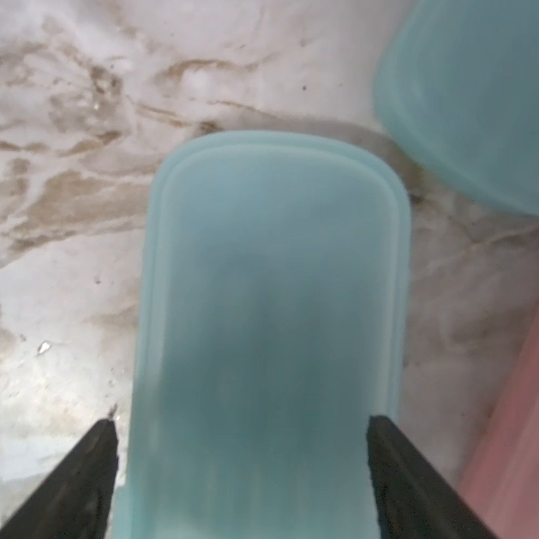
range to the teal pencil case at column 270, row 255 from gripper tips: 4.8 cm
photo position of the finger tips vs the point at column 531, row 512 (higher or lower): higher
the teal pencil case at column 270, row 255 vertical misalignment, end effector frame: 3.0 cm up
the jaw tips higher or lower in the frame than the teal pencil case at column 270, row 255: lower
